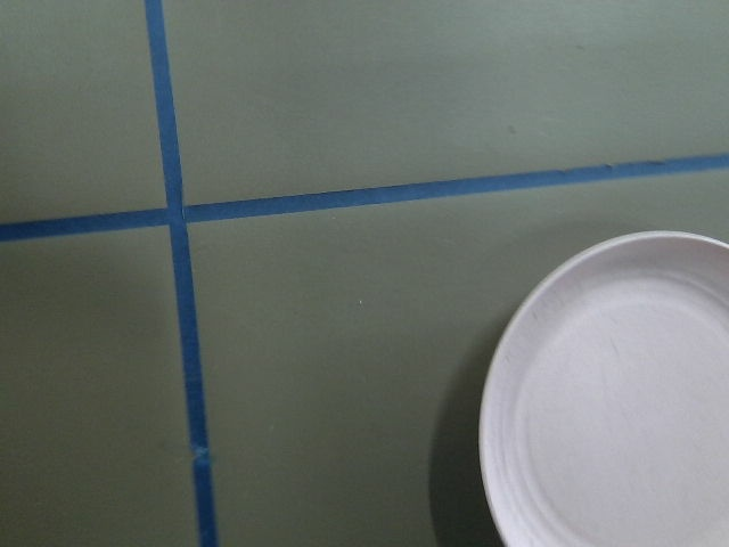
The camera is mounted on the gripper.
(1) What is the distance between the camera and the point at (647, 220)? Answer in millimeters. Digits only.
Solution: 342
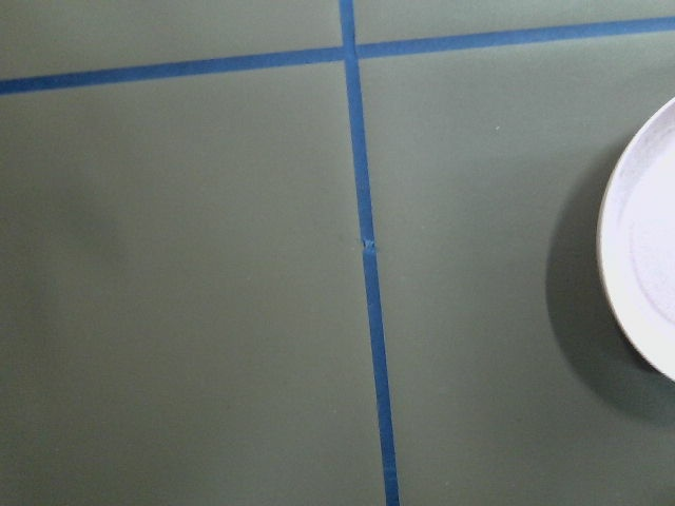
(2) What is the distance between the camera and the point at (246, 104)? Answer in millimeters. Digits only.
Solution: 343
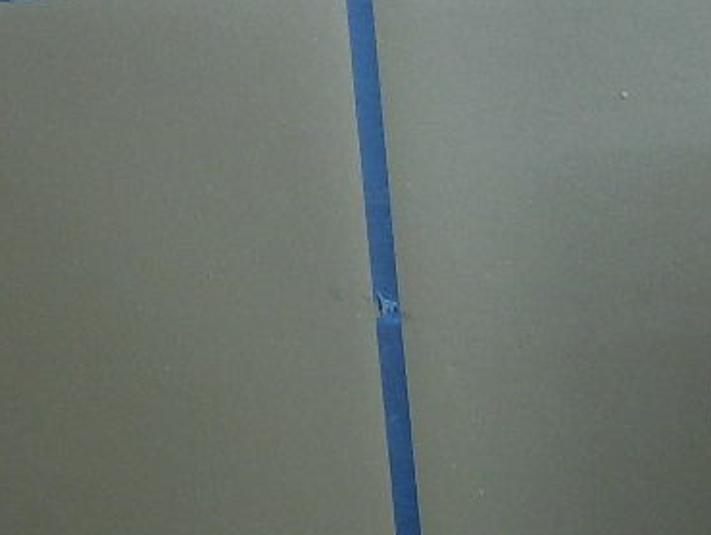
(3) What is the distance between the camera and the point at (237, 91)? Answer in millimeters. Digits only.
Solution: 345
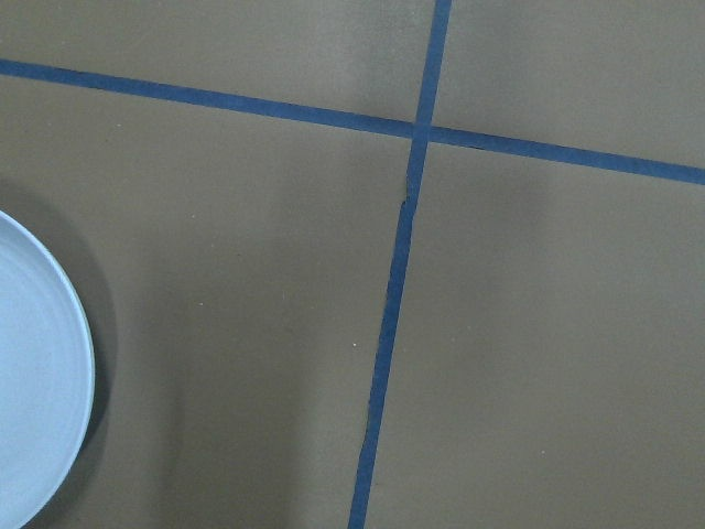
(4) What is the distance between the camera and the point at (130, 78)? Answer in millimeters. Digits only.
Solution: 325
